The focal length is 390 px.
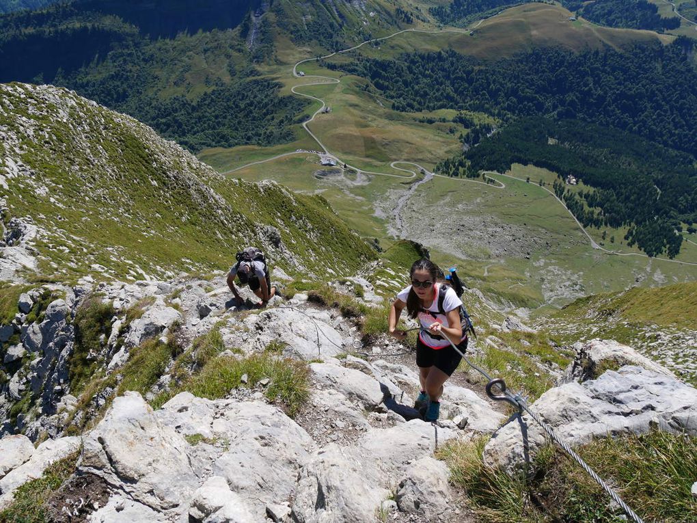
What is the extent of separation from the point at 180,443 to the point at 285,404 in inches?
100

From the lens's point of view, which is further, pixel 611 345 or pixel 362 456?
pixel 611 345

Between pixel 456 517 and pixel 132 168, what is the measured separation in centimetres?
5661

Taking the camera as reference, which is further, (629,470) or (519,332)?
(519,332)

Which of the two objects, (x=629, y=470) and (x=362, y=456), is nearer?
(x=629, y=470)

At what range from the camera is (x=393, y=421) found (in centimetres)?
978

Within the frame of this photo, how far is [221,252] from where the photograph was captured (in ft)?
162

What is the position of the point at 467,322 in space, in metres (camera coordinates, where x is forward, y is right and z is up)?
(9.80, 3.00, -1.54)

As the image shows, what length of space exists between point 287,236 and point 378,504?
6102 centimetres

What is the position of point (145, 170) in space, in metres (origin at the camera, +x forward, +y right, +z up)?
(52.53, -27.58, 12.33)

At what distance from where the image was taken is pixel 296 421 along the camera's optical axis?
912 centimetres

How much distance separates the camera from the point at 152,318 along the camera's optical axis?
53.4 feet

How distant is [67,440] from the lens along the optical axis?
773 cm

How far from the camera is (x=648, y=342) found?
32.3m

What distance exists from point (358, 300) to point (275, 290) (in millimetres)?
4346

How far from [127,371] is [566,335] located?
44.0 meters

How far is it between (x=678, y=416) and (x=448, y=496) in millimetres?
3687

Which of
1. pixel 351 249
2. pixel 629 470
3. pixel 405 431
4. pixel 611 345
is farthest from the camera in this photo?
pixel 351 249

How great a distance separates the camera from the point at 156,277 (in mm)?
31906

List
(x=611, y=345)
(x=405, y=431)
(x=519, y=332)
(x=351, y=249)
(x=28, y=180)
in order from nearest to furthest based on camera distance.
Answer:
(x=405, y=431) < (x=611, y=345) < (x=519, y=332) < (x=28, y=180) < (x=351, y=249)

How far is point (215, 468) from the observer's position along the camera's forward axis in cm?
729

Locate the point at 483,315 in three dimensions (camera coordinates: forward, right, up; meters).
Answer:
(55.97, 19.51, -7.80)

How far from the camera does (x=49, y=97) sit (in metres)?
49.7
